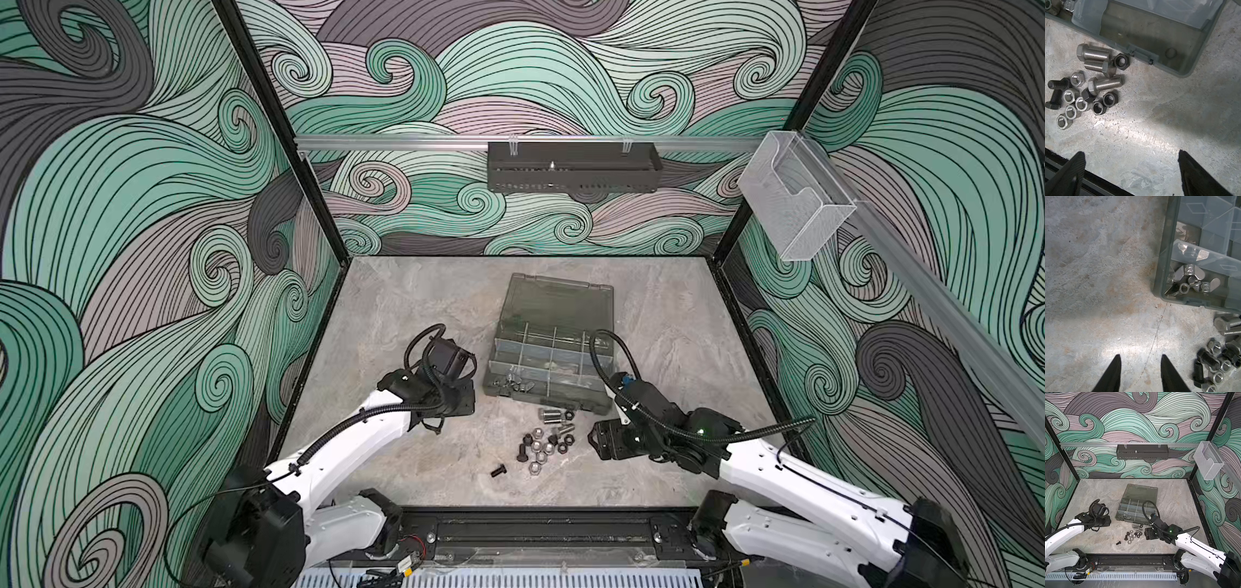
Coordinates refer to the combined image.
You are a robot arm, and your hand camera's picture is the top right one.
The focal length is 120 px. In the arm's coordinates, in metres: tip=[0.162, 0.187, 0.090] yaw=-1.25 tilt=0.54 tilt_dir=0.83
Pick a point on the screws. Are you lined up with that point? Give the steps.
Screws: at (1094, 54)
Spot straight below the gripper: (1144, 126)
Offset right in the picture ≈ -0.073 m
Offset up in the picture ≈ 0.102 m
Picture right, in the arm's axes = (cos(yaw), sin(yaw)) = (cos(-1.25), sin(-1.25)) = (0.315, -0.949)
Picture up, in the arm's axes = (-sin(yaw), cos(yaw)) = (0.949, 0.315)
Move = offset right * picture right + offset up * picture up = -0.073 * (0.315, -0.949) + 0.102 * (0.949, 0.315) = (0.074, 0.101) m
New position = tip + move = (0.162, 0.187) + (0.074, 0.101) = (0.236, 0.288) m
Distance to move = sqrt(0.074^2 + 0.101^2) = 0.125 m
Lined up (within 0.02 m)? 0.125 >= 0.02, so no
